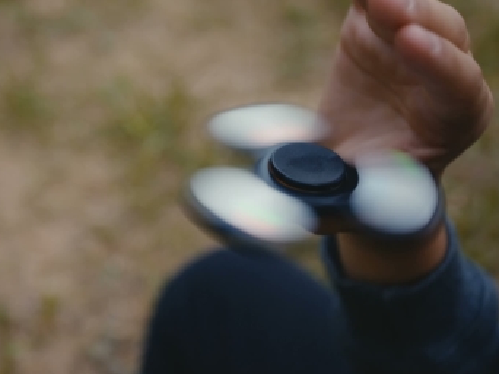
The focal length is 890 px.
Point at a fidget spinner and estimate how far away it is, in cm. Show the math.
Pixel: (305, 183)
Edge pixels: (194, 174), (439, 197)
Span in pixels = √((439 - 194)² + (197 - 174)²) = 246 px
Physical span ≈ 7.2 cm
Depth = focal length · physical span / span in pixels = 890 · 7.2 / 246 = 26.0 cm
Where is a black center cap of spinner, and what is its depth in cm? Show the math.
Pixel: (307, 167)
Edge pixels: (269, 161), (345, 174)
Span in pixels = √((345 - 269)² + (174 - 161)²) = 77 px
Physical span ≈ 2.3 cm
Depth = focal length · physical span / span in pixels = 890 · 2.3 / 77 = 26.6 cm
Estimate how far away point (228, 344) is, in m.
0.355
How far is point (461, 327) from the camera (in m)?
0.295
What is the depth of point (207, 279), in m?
0.376
